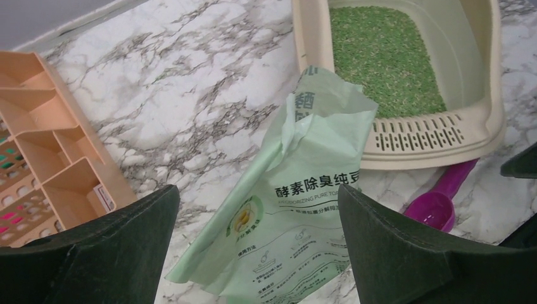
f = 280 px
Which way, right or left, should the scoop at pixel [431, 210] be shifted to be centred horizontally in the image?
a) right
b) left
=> b
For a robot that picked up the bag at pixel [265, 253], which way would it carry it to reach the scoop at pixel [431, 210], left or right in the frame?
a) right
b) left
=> a
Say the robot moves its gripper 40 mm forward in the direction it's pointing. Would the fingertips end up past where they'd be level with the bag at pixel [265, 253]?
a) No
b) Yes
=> b
